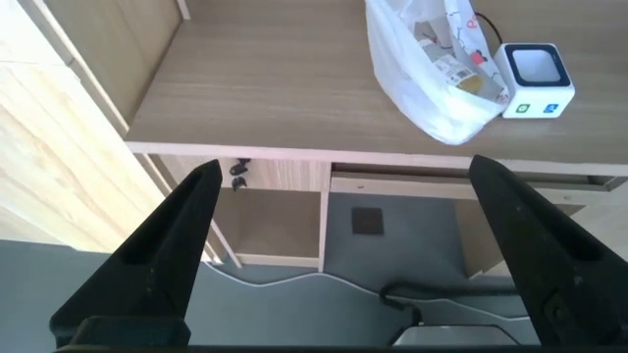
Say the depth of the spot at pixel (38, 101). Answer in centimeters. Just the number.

46

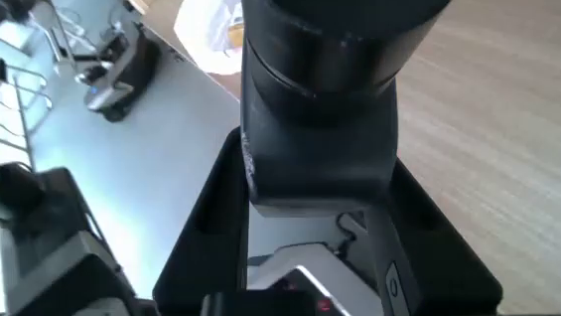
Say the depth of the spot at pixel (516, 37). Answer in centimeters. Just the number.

41

